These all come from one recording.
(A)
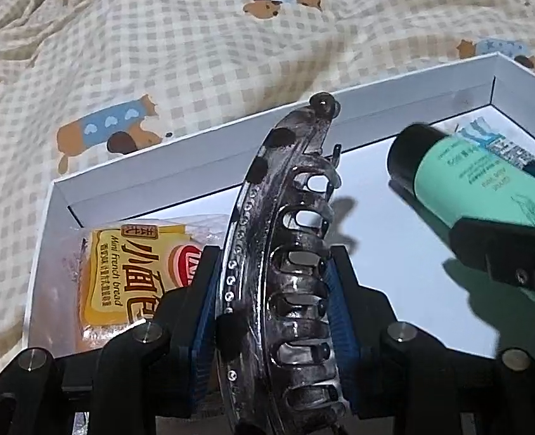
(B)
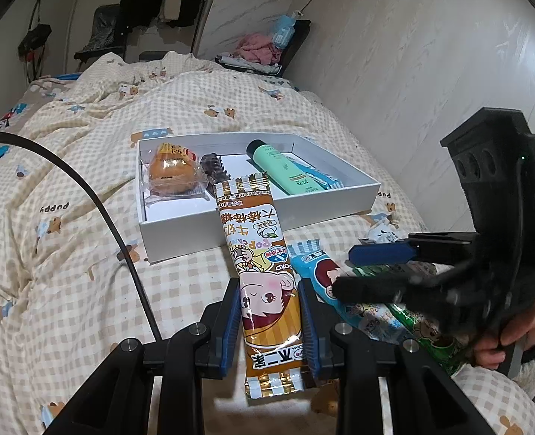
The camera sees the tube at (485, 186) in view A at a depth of 13.2 cm.
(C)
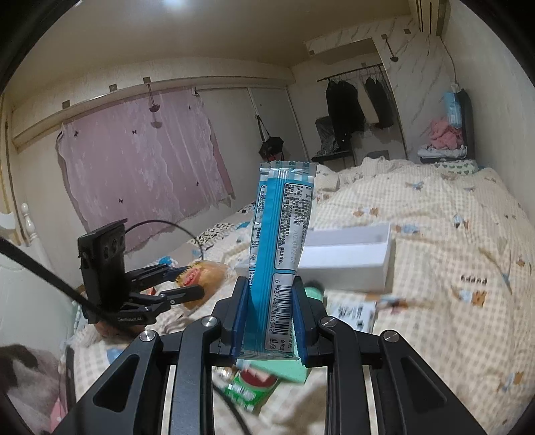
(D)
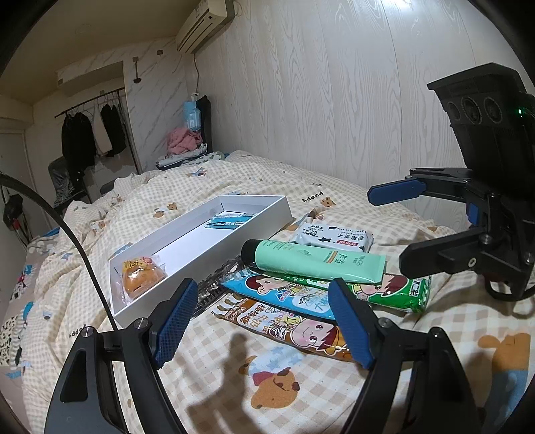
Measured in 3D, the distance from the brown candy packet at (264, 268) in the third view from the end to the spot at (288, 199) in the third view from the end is 8.8 cm.
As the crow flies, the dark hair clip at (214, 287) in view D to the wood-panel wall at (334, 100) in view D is 81.4 cm.
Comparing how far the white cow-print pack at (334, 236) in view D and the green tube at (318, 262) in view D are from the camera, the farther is the white cow-print pack.
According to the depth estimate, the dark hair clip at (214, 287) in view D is 18.9 cm from the camera.
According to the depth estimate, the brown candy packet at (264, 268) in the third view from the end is 11.8 cm from the camera.
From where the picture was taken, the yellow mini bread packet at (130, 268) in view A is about 12.1 cm away.
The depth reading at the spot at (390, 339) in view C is 6.2 cm.
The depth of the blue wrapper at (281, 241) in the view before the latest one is 12.2 cm.
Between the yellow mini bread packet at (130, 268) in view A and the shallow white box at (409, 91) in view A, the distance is 16.1 cm.
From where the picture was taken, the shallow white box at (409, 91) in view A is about 19.0 cm away.
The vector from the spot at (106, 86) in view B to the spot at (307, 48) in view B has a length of 133.2 cm.
